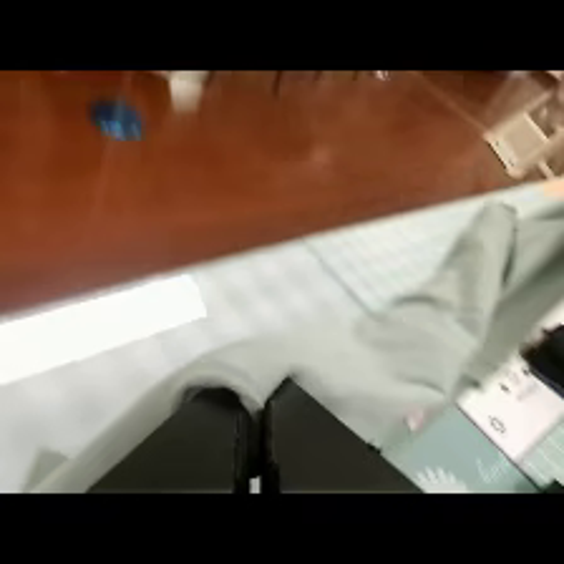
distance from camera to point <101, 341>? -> 80.7 cm.
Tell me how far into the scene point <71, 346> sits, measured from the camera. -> 78.1 cm.
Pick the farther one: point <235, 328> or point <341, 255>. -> Point <341, 255>.
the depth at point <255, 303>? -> 98.7 cm.
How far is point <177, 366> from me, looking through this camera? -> 82.7 cm.
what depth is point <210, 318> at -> 91.9 cm.
